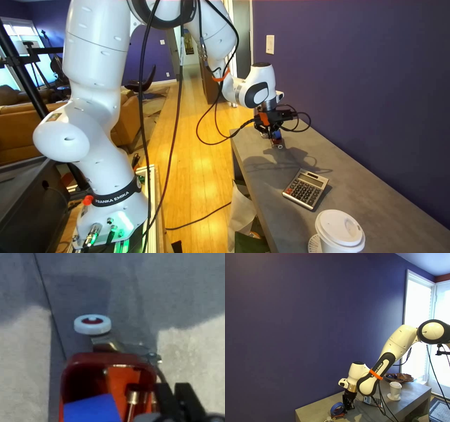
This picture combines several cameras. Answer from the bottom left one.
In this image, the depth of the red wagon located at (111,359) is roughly 176 millimeters.
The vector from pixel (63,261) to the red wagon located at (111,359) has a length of 66 millimeters.
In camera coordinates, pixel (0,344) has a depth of 234 millimeters.
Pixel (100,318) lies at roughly 208 millimeters from the camera.
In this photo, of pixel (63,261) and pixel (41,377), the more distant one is pixel (41,377).
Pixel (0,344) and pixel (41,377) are 35 millimeters apart.
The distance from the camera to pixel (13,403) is 253 millimeters.
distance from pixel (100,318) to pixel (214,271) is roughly 67 millimeters
